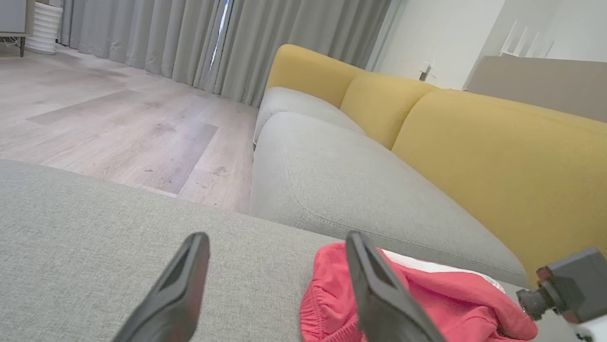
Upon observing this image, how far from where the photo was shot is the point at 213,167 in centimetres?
160.2

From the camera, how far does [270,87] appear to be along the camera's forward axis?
2767mm

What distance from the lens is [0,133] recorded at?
1.169 meters

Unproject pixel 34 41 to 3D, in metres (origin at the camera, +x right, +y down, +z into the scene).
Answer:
(-2.058, -1.003, 2.549)

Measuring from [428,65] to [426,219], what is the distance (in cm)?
188.6

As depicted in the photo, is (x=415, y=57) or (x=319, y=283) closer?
(x=319, y=283)

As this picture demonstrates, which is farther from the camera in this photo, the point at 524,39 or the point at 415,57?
the point at 415,57

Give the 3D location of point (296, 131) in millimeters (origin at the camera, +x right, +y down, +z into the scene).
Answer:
(-27, -129, 1176)

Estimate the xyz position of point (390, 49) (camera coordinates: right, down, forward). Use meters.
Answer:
(0.742, -1.044, 3.191)

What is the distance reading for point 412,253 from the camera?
2.128 ft

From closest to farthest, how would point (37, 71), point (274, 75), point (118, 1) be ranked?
point (37, 71) → point (274, 75) → point (118, 1)

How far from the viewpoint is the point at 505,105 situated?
46.21 inches

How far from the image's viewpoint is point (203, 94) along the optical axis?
3319mm

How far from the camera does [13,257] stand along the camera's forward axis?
0.220 metres

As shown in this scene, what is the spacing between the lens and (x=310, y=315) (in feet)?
0.815

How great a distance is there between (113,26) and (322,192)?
11.634 feet

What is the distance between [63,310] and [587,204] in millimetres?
907

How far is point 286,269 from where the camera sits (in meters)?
0.321

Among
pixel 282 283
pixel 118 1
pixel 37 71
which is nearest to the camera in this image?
pixel 282 283

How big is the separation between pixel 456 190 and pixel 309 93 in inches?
74.29

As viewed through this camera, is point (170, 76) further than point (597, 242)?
Yes

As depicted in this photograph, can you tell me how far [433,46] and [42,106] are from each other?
2.273 m

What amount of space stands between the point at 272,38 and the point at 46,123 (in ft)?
8.196
